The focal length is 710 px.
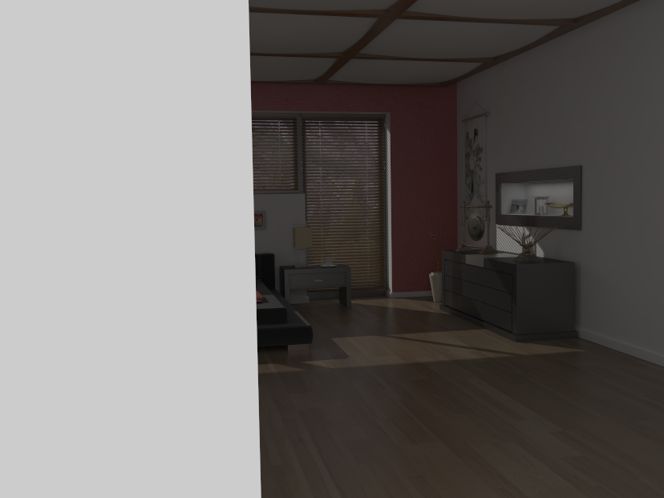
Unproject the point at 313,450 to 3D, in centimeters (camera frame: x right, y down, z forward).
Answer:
(-8, 91, 322)

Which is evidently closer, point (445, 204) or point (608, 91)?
point (608, 91)

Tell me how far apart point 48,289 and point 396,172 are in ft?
22.7

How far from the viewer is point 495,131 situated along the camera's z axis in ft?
23.4

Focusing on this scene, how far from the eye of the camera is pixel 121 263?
52.8 inches

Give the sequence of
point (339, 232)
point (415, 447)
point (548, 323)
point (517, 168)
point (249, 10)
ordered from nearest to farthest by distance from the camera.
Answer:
1. point (415, 447)
2. point (249, 10)
3. point (548, 323)
4. point (517, 168)
5. point (339, 232)

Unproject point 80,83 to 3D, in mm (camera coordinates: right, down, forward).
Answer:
(-455, -301, 1308)

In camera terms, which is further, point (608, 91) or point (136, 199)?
point (608, 91)

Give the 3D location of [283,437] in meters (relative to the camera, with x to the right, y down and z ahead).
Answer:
(-0.23, 0.90, 3.40)

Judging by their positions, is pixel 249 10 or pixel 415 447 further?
pixel 249 10

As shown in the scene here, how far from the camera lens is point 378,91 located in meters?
7.94

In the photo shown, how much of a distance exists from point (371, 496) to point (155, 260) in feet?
5.58

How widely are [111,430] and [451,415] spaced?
2.61 metres

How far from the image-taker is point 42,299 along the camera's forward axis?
132 centimetres

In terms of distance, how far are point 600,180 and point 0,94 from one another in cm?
480

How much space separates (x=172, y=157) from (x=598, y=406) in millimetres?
3155

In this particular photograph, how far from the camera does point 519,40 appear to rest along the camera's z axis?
5525 mm

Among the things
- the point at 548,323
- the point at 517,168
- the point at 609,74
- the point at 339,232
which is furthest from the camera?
the point at 339,232

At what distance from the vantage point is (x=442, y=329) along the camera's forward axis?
6.08m

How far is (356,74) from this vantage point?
6955mm

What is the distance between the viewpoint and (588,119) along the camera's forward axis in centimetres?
544

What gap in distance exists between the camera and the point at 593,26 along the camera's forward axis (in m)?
5.34

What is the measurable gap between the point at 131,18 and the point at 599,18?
4.77 meters
